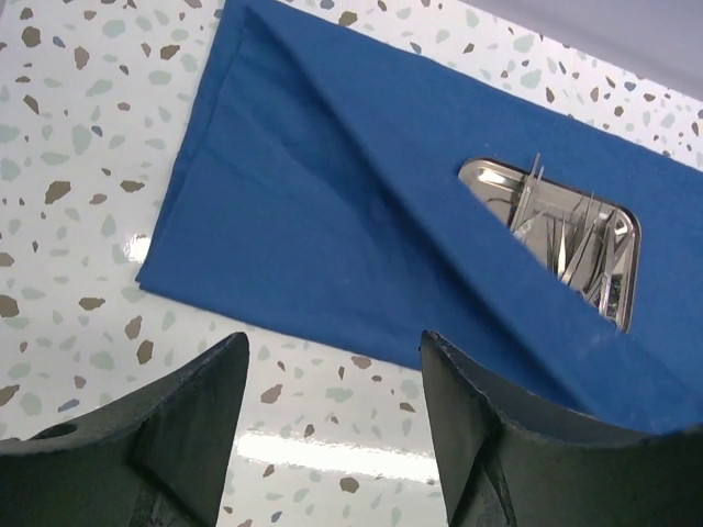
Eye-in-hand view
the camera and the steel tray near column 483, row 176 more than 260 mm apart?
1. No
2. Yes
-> 2. Yes
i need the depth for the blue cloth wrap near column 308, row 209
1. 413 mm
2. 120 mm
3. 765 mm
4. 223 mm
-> 1. 413 mm
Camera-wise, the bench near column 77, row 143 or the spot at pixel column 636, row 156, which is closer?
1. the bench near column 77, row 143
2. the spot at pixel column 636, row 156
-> 1. the bench near column 77, row 143
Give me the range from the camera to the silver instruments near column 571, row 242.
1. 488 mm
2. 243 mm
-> 1. 488 mm
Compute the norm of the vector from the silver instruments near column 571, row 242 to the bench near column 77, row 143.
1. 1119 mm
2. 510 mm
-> 2. 510 mm
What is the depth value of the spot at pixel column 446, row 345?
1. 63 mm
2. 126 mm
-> 2. 126 mm
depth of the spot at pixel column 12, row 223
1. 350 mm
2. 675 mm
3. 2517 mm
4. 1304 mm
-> 1. 350 mm
